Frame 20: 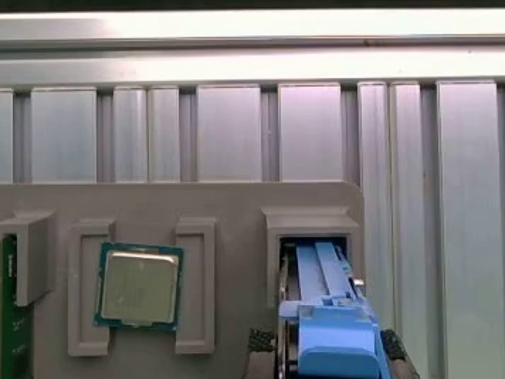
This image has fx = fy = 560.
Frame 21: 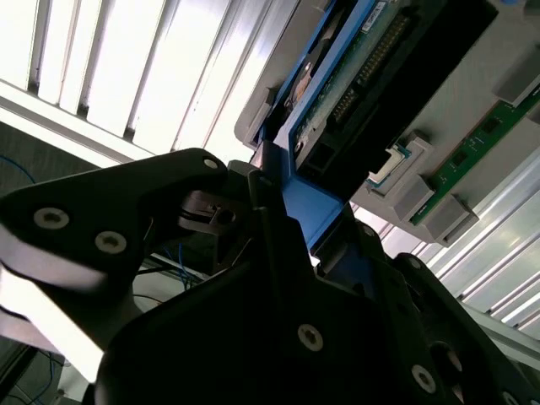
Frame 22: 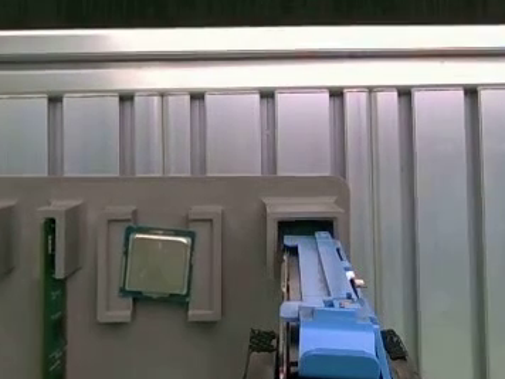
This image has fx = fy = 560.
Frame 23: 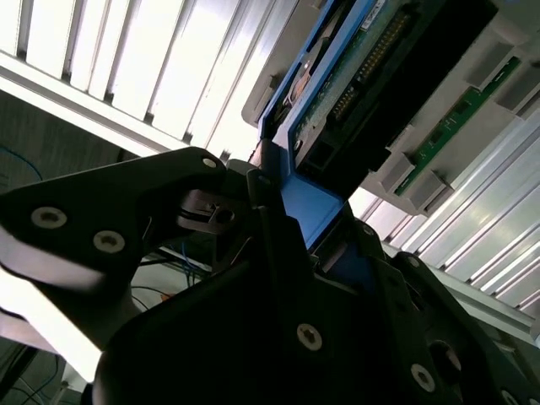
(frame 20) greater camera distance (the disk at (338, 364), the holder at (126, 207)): The holder
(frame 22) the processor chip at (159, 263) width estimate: 4 centimetres
